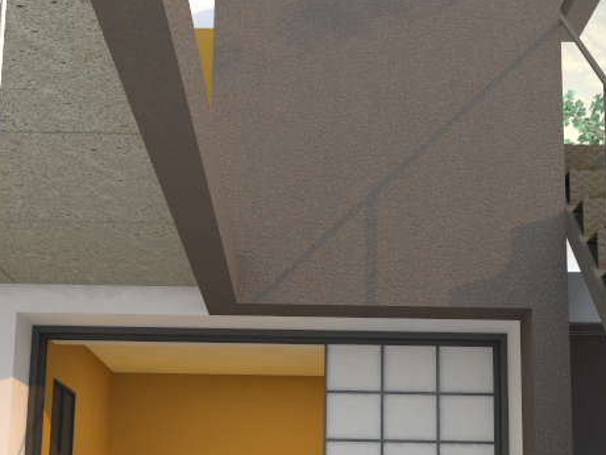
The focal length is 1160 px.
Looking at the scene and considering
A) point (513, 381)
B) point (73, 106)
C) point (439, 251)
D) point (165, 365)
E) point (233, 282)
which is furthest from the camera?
point (165, 365)

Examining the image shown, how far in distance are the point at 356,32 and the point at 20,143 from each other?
8.28ft

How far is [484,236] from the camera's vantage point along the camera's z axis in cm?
568

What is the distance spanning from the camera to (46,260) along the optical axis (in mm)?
5418

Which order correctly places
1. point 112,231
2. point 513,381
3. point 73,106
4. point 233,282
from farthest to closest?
point 513,381, point 233,282, point 112,231, point 73,106

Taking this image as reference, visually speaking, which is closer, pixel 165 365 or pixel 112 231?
pixel 112 231

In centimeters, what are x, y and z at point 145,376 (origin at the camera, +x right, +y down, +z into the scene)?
(-122, 116, 896)

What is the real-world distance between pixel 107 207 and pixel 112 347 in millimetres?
3439

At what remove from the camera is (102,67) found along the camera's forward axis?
324cm

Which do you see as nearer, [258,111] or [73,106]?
[73,106]

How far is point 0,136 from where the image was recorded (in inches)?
149

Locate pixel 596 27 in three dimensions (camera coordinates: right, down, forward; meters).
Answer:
(4.67, -3.17, 18.94)

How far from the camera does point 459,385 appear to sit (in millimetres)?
6265

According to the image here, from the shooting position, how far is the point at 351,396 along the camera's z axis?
624cm

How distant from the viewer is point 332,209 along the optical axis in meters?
5.71

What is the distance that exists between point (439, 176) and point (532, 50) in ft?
2.67

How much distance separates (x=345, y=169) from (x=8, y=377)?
6.51 feet

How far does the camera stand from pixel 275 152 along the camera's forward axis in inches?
228

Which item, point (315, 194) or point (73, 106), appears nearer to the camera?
point (73, 106)

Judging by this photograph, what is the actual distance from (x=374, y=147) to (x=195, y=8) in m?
4.41

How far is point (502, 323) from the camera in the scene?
19.6ft

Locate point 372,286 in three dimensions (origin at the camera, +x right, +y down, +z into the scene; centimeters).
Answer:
(33, 29, 561)

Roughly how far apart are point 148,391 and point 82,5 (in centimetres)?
635
